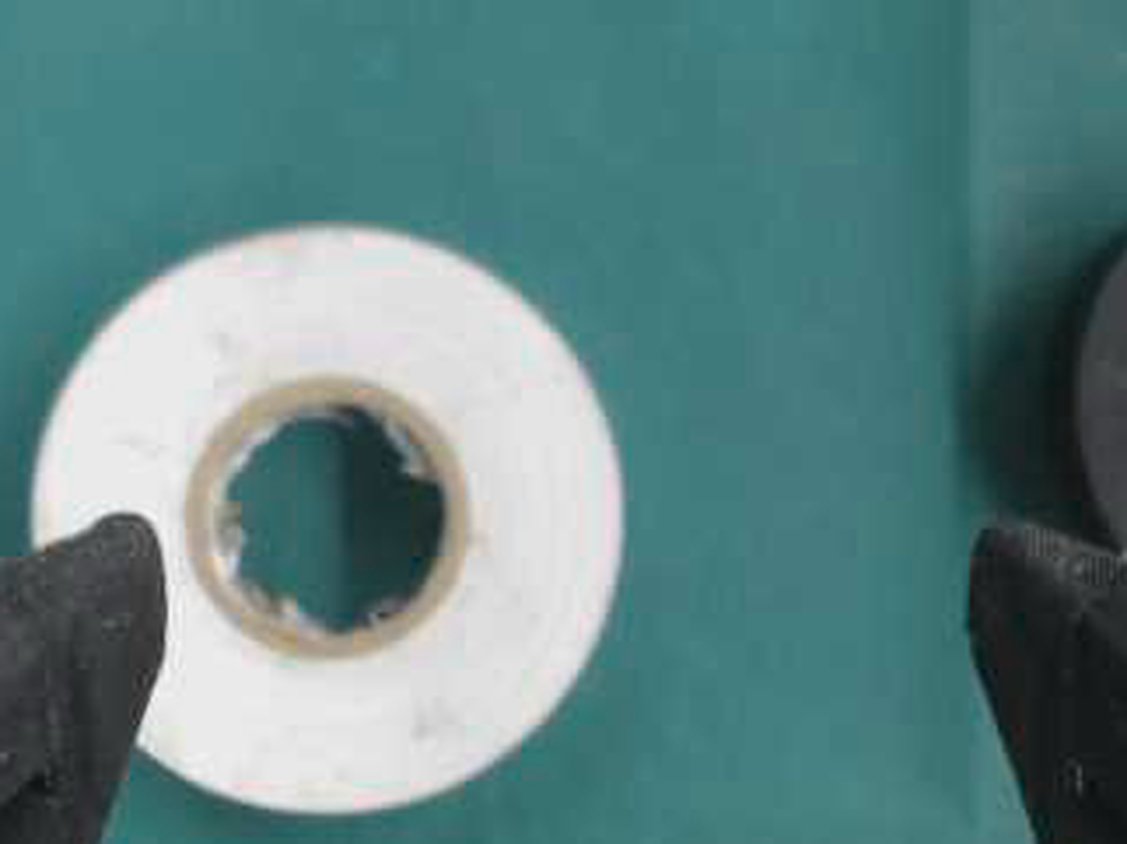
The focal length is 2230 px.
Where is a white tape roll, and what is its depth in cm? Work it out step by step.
Position in the image: (278, 327)
Opposite edges: (204, 253), (473, 772)
Apparent size = √((473 − 204)² + (772 − 253)²) = 585 px
Real size ≈ 7.7 cm
Distance = focal length × real size ÷ apparent size = 2230 × 7.7 ÷ 585 = 29.4 cm
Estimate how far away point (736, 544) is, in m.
0.312
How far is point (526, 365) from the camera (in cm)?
29.3
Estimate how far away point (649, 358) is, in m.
0.312
